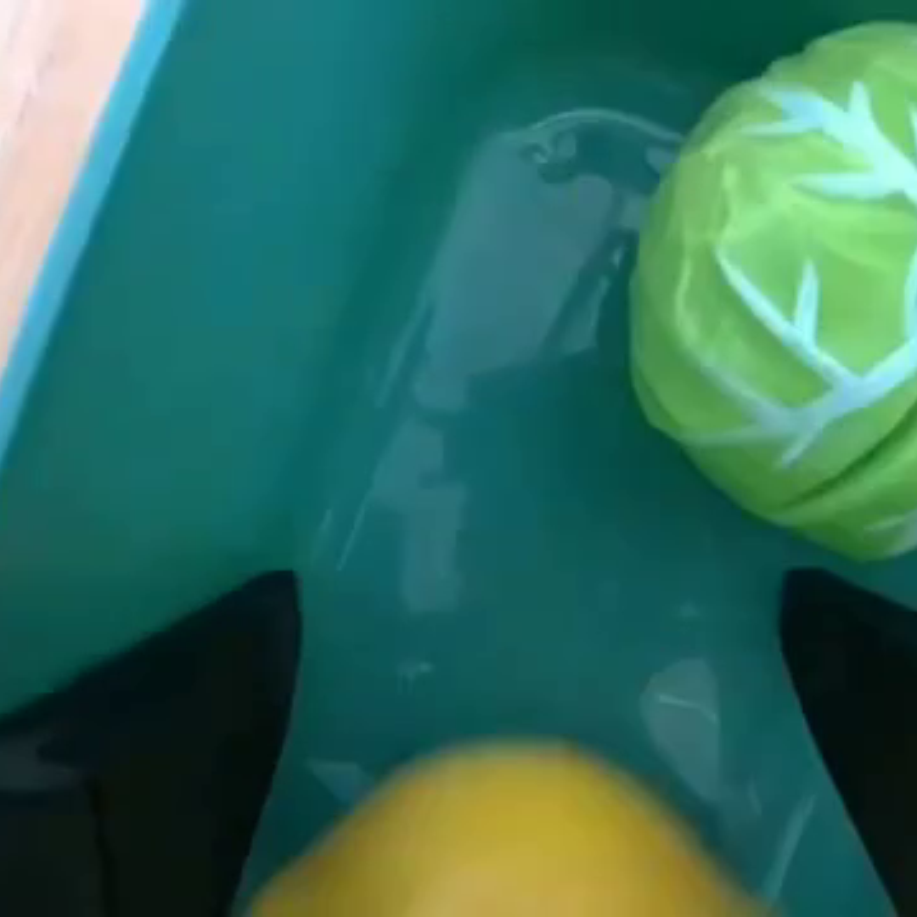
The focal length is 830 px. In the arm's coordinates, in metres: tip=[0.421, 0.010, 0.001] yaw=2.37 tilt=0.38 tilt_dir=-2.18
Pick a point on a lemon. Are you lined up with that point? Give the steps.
Lemon: at (492, 829)
Spot straight below the gripper: (538, 597)
Offset right in the picture ≈ -0.005 m
Offset up in the picture ≈ -0.019 m
Picture right, in the arm's axes = (cos(yaw), sin(yaw)) = (cos(2.37), sin(2.37)) = (-0.717, 0.697)
Picture up, in the arm's axes = (-sin(yaw), cos(yaw)) = (-0.697, -0.717)
Move = offset right × picture right + offset up × picture up = -0.005 × (-0.717, 0.697) + (-0.019) × (-0.697, -0.717) = (0.017, 0.010) m
Target = tip + move = (0.421, 0.010) + (0.017, 0.010) = (0.438, 0.020) m
Length of the move = √(0.017² + 0.010²) = 0.01972 m
Lined up (within 0.02 m)? 0.01972 < 0.02, so yes
